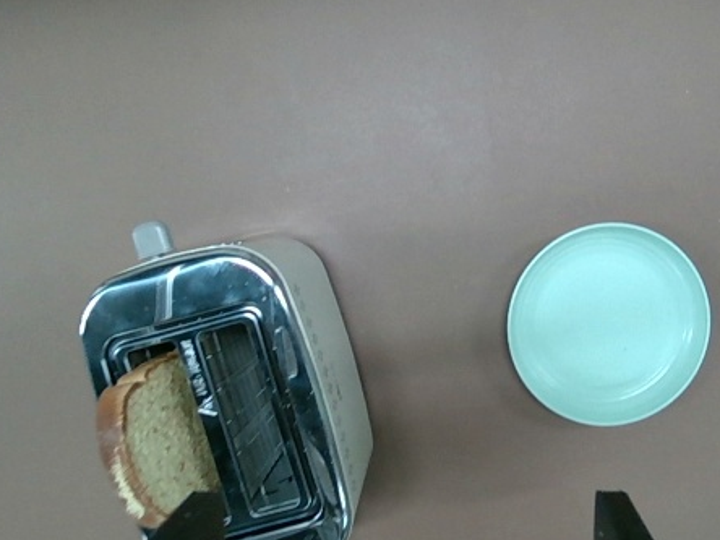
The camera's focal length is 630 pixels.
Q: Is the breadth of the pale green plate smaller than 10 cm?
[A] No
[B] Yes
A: A
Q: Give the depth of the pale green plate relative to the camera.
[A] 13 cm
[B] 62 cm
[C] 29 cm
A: B
